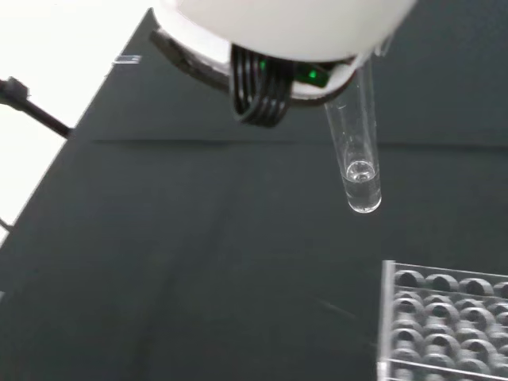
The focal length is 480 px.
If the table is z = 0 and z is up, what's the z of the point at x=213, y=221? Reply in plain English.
Its height is 0.0 cm.

